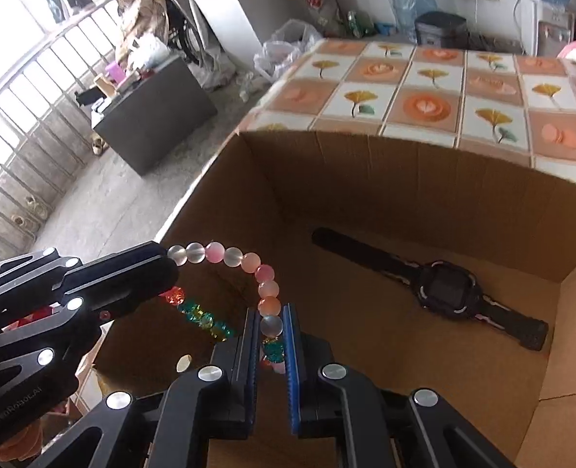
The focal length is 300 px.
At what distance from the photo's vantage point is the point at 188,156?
1.355 meters

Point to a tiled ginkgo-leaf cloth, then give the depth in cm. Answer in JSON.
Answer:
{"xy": [432, 79], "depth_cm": 37.4}

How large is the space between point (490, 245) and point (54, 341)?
27.6cm

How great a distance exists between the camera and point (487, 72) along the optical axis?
346 mm

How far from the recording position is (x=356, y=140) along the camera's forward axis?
0.195m

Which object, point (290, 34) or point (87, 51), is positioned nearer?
point (290, 34)

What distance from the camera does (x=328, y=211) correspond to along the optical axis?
27.9 centimetres

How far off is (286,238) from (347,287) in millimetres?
83

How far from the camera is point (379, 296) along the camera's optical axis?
0.235 meters

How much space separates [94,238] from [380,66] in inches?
59.57

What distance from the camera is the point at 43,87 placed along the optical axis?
4.821 ft

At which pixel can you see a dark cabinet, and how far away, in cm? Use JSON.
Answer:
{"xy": [156, 127], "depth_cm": 132.1}

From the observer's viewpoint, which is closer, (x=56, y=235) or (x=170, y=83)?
(x=170, y=83)

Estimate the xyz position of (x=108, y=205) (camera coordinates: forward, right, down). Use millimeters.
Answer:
(1438, -990, -166)

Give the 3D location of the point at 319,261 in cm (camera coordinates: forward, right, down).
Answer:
(27.2, 2.9, 2.5)

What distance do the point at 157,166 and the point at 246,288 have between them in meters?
1.401

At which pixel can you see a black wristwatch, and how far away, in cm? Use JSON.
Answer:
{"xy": [447, 287], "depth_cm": 20.5}

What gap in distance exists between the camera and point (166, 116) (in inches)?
51.87

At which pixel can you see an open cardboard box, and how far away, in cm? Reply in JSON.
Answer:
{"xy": [418, 185], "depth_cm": 19.4}

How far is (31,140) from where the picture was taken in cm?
153.5

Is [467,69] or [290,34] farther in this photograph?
[290,34]
